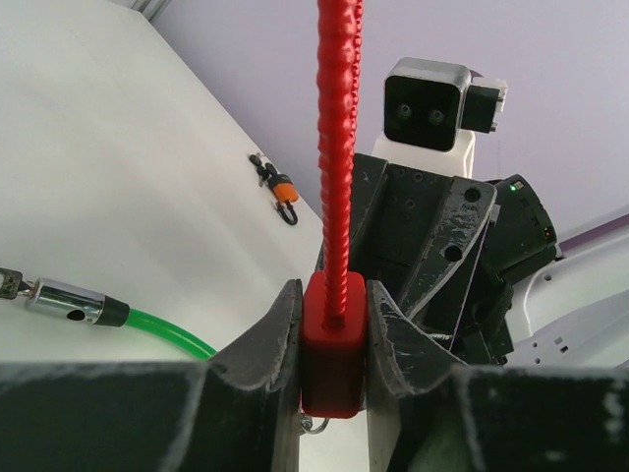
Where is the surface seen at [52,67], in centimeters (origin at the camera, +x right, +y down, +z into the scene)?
(-26.9, -17.4, 45.3)

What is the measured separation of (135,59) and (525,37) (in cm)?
57.1

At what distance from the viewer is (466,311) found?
296 millimetres

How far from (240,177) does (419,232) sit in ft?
1.439

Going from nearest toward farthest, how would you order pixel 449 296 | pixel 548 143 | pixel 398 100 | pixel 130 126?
1. pixel 449 296
2. pixel 398 100
3. pixel 130 126
4. pixel 548 143

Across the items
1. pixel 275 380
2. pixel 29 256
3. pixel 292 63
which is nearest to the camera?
pixel 275 380

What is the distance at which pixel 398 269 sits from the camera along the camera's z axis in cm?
21.2

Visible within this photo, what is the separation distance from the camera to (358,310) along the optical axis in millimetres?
115

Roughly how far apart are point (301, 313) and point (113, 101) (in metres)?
0.478

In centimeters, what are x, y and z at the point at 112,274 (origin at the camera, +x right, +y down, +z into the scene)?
(-15.7, 3.0, 34.0)

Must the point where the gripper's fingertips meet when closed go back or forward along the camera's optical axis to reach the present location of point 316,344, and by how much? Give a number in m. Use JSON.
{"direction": "back", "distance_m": 0.042}

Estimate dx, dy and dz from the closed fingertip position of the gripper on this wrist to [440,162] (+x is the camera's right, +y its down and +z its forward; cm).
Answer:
(6.2, -5.9, 8.2)

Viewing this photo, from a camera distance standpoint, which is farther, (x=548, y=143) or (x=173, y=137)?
(x=548, y=143)

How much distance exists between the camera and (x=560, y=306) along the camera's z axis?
31.5 cm

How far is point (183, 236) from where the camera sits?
17.14 inches

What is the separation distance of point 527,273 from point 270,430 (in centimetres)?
27.9

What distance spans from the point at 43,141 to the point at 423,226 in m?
0.341

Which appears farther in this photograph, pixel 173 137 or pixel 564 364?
pixel 173 137

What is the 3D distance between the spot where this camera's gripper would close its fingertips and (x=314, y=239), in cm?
51.8

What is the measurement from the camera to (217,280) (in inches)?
16.96

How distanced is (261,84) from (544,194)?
51.4 cm

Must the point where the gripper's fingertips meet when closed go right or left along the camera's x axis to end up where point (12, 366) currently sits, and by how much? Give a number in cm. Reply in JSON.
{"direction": "left", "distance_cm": 3.3}

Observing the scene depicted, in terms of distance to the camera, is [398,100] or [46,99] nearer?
[398,100]

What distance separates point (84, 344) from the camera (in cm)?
28.7

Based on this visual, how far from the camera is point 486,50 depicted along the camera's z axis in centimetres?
63.4

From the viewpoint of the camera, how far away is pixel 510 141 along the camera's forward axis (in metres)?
0.661

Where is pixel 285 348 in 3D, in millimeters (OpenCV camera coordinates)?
(-6, 24, 90)
